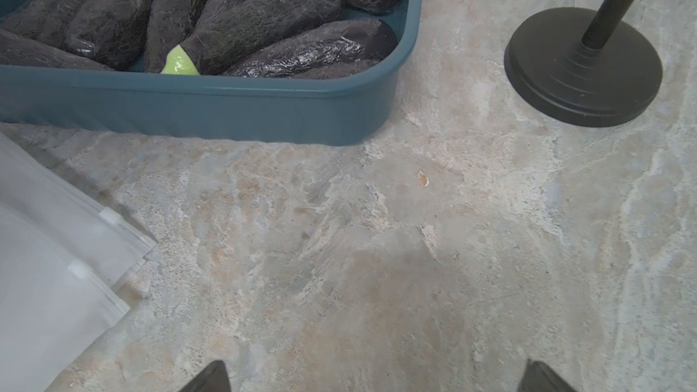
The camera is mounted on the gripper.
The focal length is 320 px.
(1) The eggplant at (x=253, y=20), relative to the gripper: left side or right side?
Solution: Left
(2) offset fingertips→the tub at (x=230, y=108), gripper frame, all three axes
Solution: Left: 8.5 cm, up: 4.6 cm and forward: 12.2 cm
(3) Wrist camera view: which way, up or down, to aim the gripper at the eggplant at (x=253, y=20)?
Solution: Up
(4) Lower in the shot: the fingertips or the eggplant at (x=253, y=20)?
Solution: The fingertips
